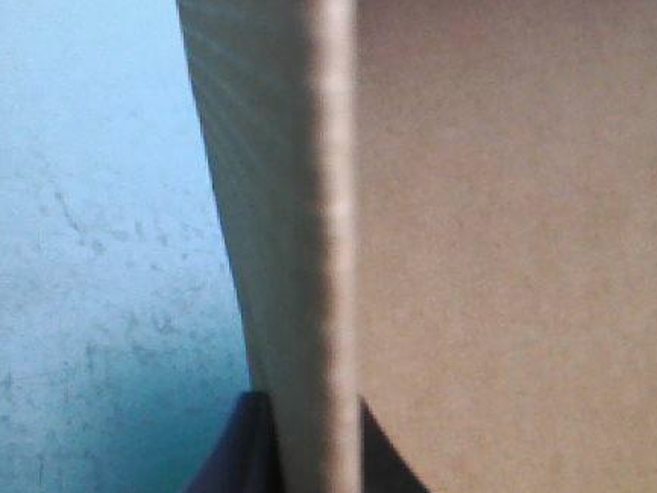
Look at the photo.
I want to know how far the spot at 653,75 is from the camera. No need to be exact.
19 centimetres
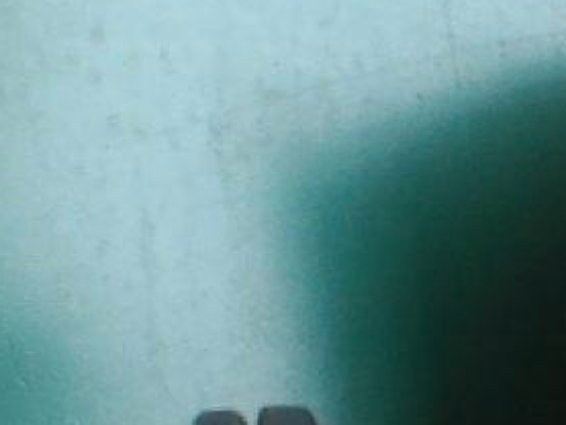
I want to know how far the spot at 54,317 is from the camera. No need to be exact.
23 centimetres
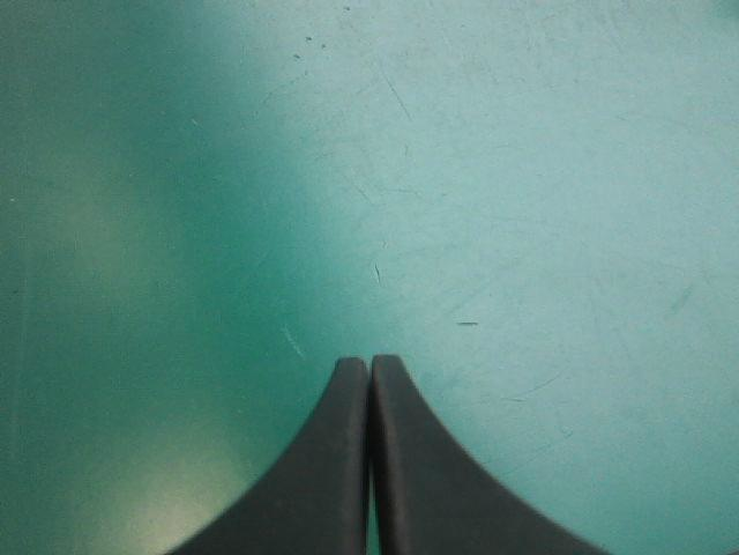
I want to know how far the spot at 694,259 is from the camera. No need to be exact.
27 centimetres
